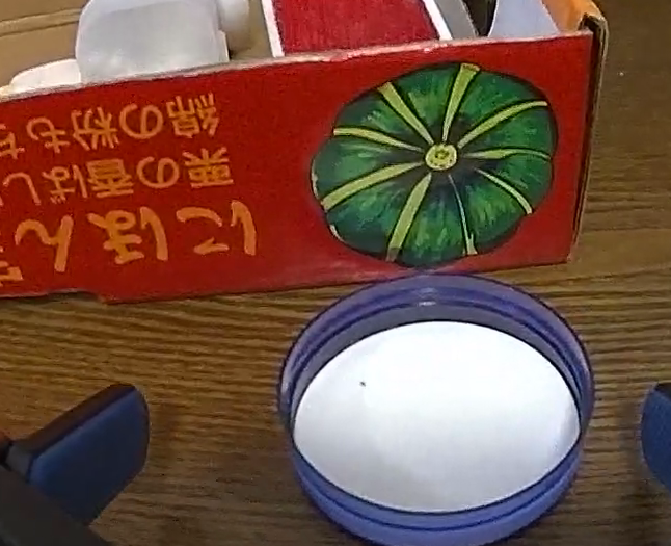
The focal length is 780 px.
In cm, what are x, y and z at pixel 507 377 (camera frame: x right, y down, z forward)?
(3.6, 2.2, 15.9)

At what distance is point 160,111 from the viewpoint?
169 millimetres

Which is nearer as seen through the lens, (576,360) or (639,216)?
(576,360)

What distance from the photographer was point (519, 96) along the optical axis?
0.556ft

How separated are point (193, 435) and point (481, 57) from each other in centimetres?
10.9

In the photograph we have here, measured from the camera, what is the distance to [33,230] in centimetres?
19.3

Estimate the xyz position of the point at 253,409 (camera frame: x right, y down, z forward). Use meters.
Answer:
(-0.020, 0.033, 0.183)

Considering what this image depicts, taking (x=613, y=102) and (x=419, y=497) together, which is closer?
(x=419, y=497)

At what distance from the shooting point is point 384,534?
142mm

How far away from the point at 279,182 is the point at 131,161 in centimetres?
3.6

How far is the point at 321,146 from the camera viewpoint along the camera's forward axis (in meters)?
0.177

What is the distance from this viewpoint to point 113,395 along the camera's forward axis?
135mm

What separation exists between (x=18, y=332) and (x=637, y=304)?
0.172m

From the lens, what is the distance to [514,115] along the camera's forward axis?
0.567 feet

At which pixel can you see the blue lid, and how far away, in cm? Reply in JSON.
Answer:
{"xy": [435, 411], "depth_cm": 15.6}

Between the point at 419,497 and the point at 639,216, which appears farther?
the point at 639,216

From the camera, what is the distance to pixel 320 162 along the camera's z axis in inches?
7.11

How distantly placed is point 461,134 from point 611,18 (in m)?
0.200
